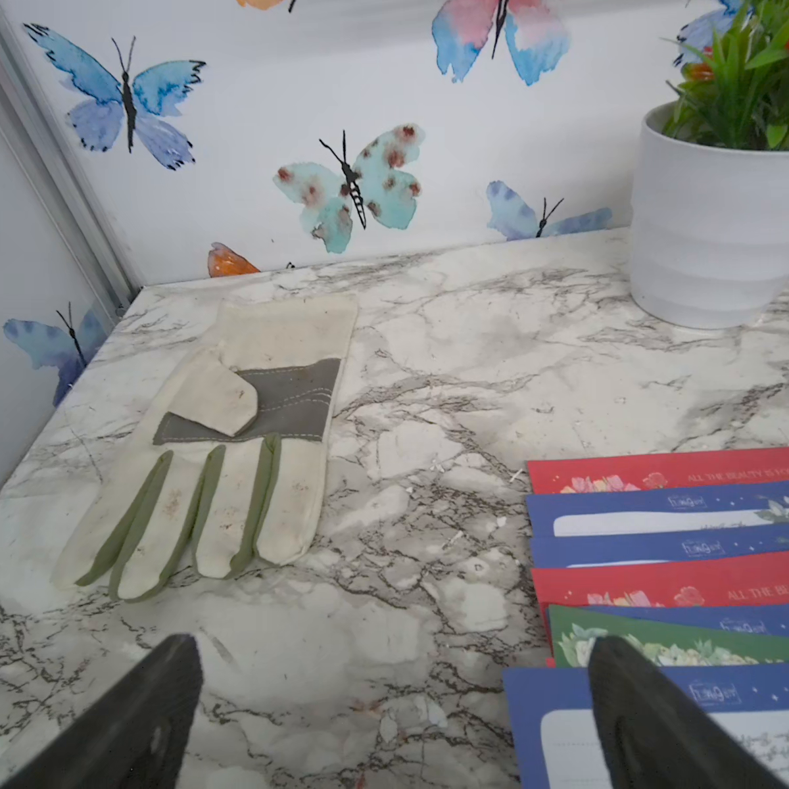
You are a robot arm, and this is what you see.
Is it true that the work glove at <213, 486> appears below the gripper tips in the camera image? No.
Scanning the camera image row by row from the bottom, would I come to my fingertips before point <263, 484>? Yes.
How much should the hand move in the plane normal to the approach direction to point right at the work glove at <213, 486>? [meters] The alignment correction needed for the work glove at <213, 486> in the gripper's own frame is 0.099 m to the left and 0.066 m down.
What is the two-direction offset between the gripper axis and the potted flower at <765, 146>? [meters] Move 0.209 m to the right and 0.096 m up.
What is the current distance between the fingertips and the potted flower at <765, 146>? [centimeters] Something like 31.5 cm.
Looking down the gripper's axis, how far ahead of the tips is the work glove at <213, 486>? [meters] That'd be 0.143 m.
